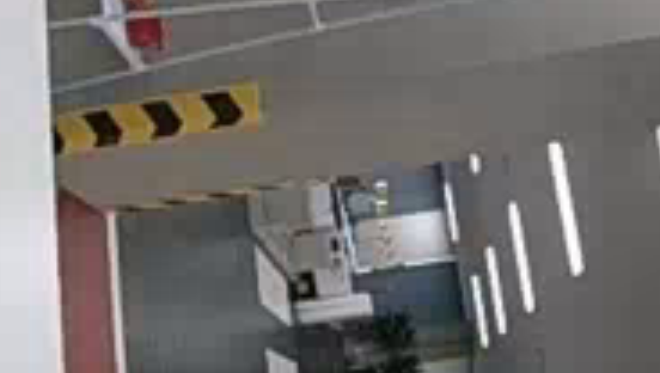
Please report the distance between the lens and the spot at pixel (69, 342). In metres, please. Use a full sentence.
=> Measured from the camera, the spot at pixel (69, 342) is 2.72 m away.
Figure out whether the spot at pixel (557, 44) or the spot at pixel (378, 202) is nearer the camera. Use a full sentence.
=> Of the two, the spot at pixel (378, 202) and the spot at pixel (557, 44), the one nearest the camera is the spot at pixel (557, 44).
What's the depth of the spot at pixel (500, 8) in this frame in metres? Use a full sentence.
=> The range from the camera to the spot at pixel (500, 8) is 2.33 m.
Which of these is closer to the viewer: the spot at pixel (177, 274) or the spot at pixel (292, 130)? Use a full sentence.
=> Depth-wise, of the spot at pixel (177, 274) and the spot at pixel (292, 130), the nearer is the spot at pixel (292, 130).
I want to know how far the spot at pixel (292, 130) is from the spot at pixel (500, 8). In metres, please. Use a full sentence.
=> Measured point to point, the spot at pixel (292, 130) and the spot at pixel (500, 8) are 0.72 m apart.
What's the camera's distance to the spot at pixel (306, 30) in metres? Use a full sentence.
=> The spot at pixel (306, 30) has a depth from the camera of 2.25 m.
